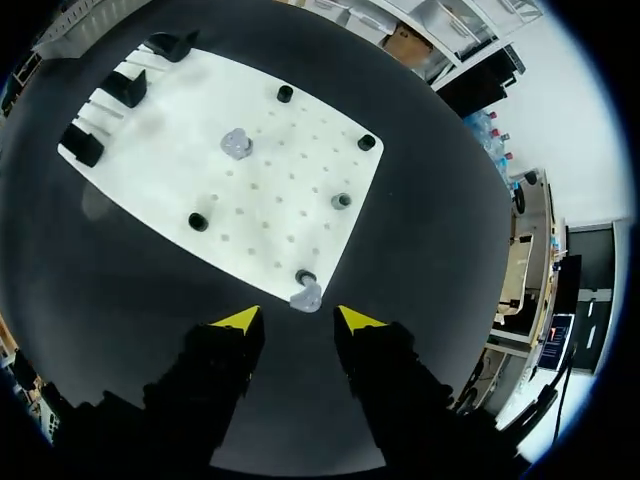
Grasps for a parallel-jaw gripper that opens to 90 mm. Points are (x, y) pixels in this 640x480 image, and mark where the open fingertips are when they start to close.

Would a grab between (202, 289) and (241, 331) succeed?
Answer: No

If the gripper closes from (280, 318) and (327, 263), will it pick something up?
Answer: Yes

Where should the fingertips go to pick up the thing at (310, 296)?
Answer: [[270, 266], [324, 311]]

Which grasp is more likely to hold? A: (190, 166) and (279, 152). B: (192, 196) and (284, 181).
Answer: A

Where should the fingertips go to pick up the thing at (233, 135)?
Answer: [[206, 159], [262, 154]]

